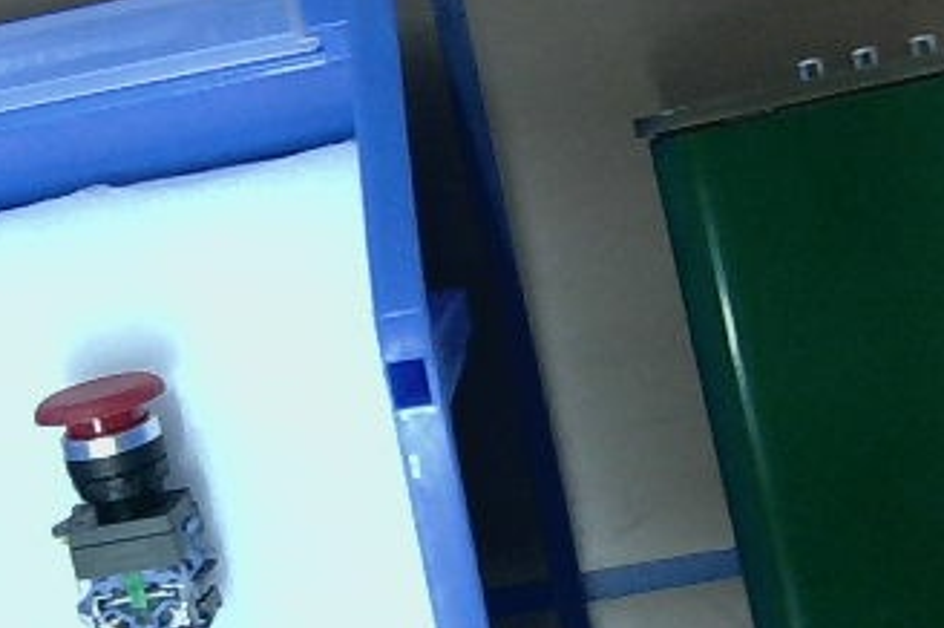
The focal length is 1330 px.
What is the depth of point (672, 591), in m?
0.432
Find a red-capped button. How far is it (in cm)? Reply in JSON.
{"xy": [105, 407], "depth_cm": 37.4}
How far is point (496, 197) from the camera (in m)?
0.421
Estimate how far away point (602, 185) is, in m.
0.418
